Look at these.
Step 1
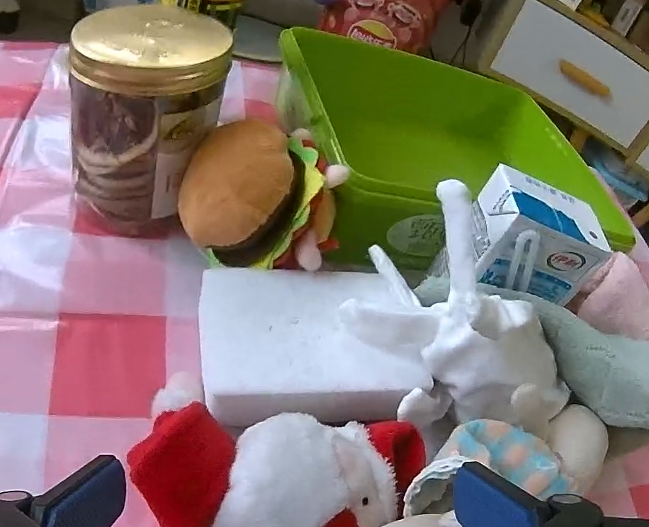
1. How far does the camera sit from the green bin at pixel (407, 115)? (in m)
0.451
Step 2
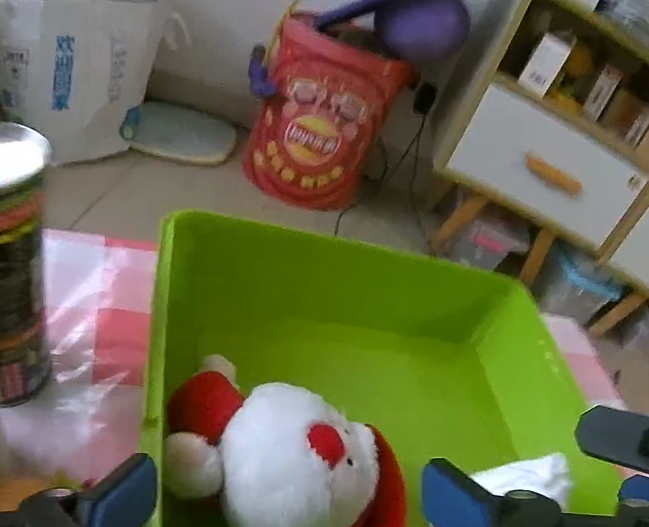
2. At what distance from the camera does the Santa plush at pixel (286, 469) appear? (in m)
0.187
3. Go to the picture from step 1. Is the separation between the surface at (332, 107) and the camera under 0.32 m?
no
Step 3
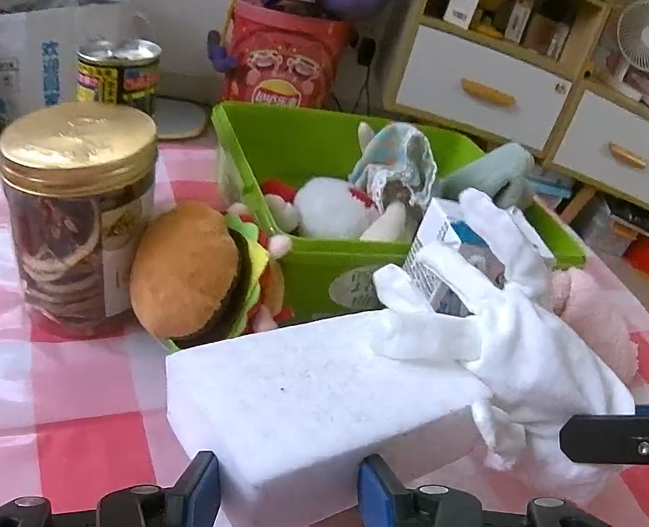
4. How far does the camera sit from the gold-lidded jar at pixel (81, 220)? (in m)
0.228
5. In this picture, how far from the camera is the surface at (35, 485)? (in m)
0.194
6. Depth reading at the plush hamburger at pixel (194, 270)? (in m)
0.229
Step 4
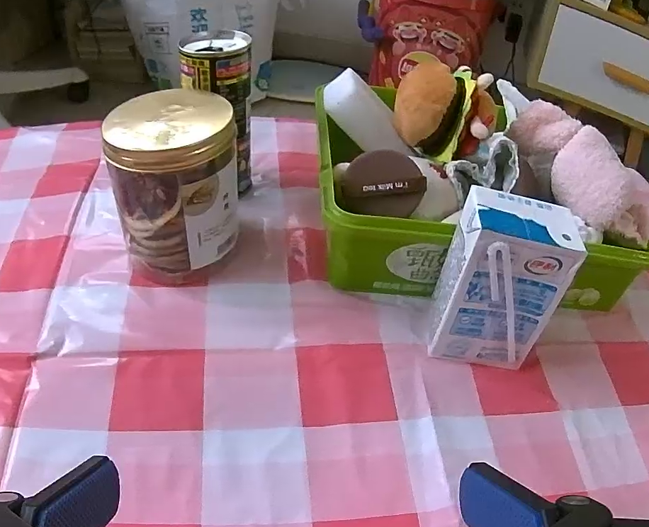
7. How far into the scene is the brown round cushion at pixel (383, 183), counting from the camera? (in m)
0.336
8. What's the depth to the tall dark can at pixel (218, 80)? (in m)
0.346
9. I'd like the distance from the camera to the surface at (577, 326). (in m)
0.354
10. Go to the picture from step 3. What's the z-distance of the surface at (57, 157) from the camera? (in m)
0.215
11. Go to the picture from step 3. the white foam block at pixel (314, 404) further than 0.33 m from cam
no
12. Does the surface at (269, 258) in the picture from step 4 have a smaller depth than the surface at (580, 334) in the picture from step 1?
no
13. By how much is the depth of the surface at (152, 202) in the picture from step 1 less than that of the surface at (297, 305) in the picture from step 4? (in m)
0.071
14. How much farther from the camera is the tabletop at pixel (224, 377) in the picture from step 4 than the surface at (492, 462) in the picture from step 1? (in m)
0.111
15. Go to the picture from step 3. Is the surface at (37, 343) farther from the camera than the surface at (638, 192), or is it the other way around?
surface at (638, 192)
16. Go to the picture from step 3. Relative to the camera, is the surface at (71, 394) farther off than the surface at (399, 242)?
no
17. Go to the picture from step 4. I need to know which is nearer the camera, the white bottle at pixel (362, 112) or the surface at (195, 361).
surface at (195, 361)
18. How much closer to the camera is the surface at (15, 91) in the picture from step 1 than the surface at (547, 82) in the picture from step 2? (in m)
0.480
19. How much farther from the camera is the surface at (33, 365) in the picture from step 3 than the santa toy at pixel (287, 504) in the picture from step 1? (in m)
0.094
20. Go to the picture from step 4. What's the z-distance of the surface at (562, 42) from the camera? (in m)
0.908
